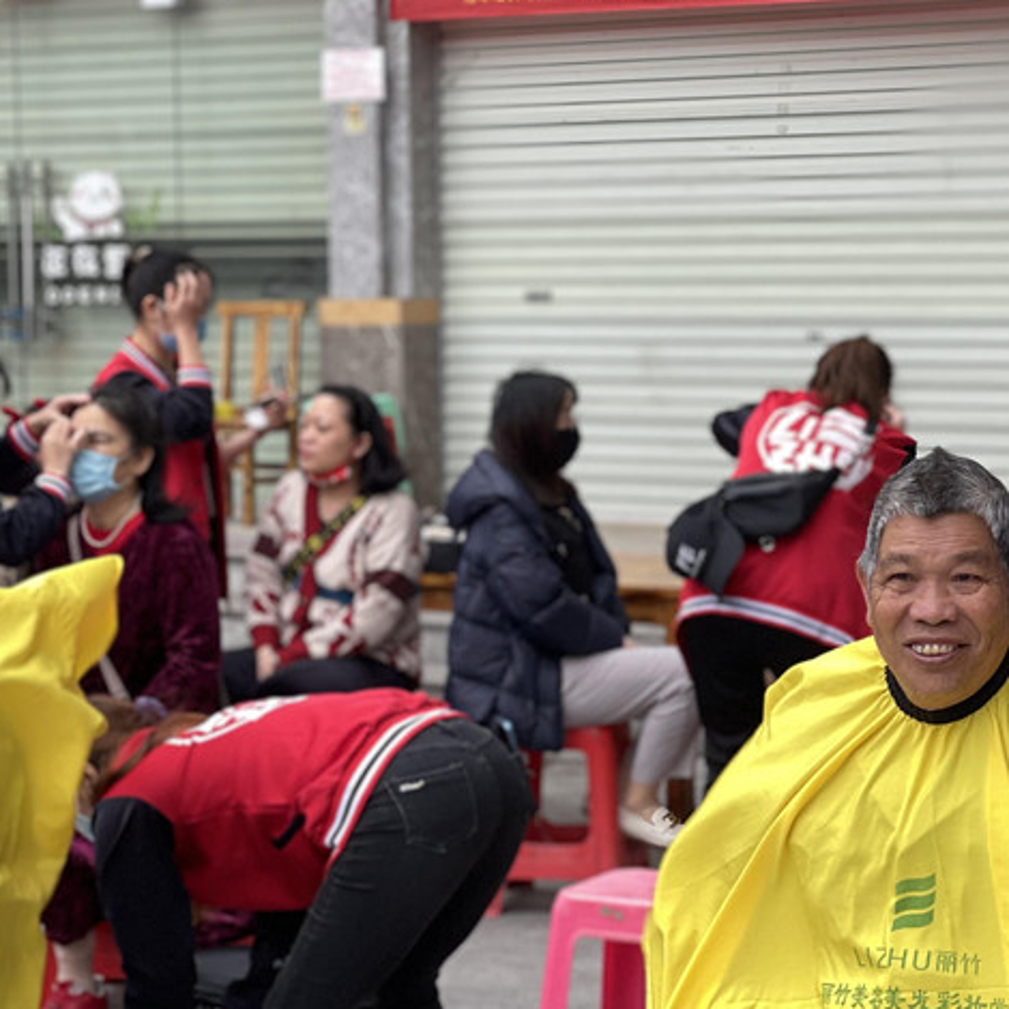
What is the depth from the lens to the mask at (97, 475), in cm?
650.0
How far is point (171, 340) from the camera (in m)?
8.060
